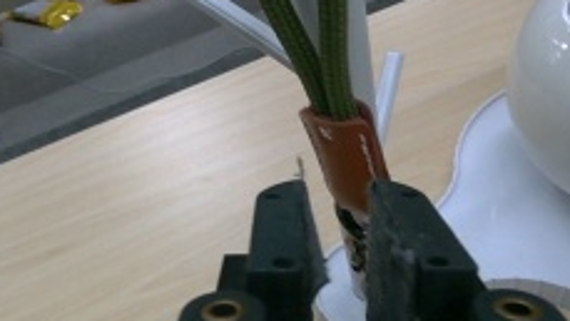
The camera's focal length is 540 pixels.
**Question:** Give me the depth of point 197,217.
**Answer:** About 0.33 meters

**Question:** does point 197,21 exceed 3.5 meters in distance from the camera
**Answer:** Nope

**Question:** From this vantage point, how far off is point 289,277?
**Answer:** About 0.07 meters

**Question:** Looking at this photo, what's the depth of point 3,78?
**Answer:** About 1.94 meters

**Question:** Of the two, point 135,18 and point 46,110, which one is farther back?
**Answer:** Point 135,18

**Question:** how far between point 197,21 and point 135,18
**Answer:** About 0.28 meters

**Question:** Would point 424,6 be more than 0.96 meters from the camera in this shot?
**Answer:** Nope

